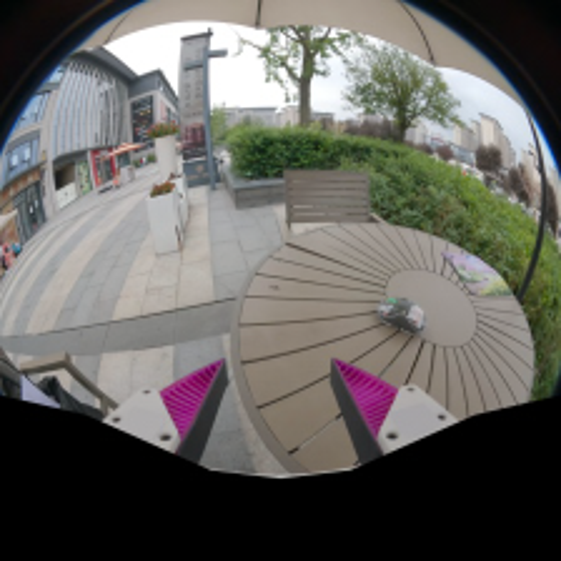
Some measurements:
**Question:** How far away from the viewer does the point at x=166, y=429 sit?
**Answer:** about 63 mm

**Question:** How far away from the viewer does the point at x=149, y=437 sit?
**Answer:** about 54 mm

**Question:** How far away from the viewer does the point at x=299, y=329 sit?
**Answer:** about 363 mm

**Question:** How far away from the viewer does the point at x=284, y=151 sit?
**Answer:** about 3045 mm

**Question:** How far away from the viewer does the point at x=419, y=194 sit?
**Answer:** about 2006 mm

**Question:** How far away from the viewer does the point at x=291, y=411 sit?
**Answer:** about 243 mm

